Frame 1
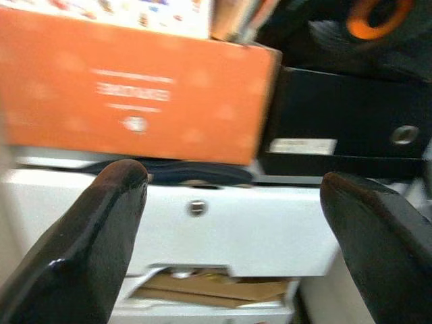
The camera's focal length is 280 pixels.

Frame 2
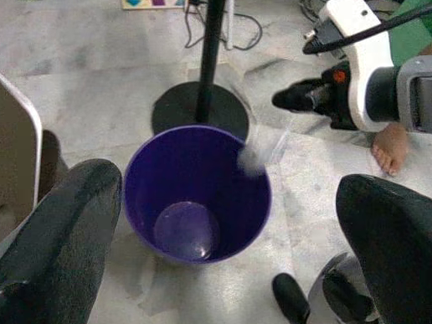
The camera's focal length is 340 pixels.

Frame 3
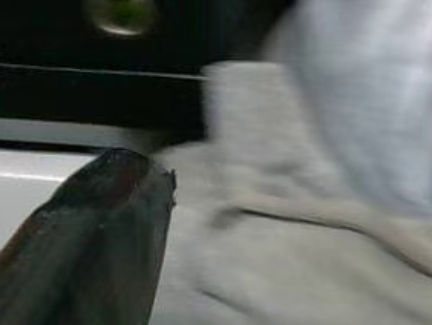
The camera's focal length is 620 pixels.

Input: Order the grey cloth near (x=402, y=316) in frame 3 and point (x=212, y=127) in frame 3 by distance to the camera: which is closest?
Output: The grey cloth near (x=402, y=316) in frame 3 sits closer.
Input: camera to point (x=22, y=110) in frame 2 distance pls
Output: Close to 346 mm.
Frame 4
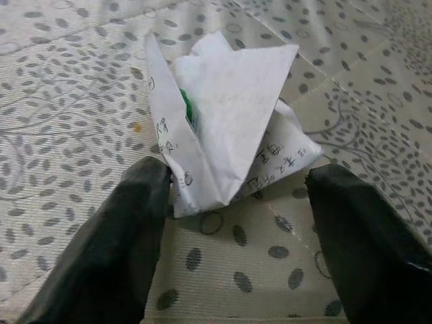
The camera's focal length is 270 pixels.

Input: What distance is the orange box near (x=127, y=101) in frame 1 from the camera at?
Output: The depth is 292 mm.
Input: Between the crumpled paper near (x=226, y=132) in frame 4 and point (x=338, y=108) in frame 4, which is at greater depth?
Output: That's point (x=338, y=108) in frame 4.
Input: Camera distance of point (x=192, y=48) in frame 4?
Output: Its depth is about 136 mm.
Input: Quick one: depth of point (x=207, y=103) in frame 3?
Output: It's about 294 mm away.
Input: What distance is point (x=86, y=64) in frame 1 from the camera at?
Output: Maybe 273 mm.
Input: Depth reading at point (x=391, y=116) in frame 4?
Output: It's roughly 151 mm from the lens.
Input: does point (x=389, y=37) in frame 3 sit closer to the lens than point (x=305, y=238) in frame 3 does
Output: No
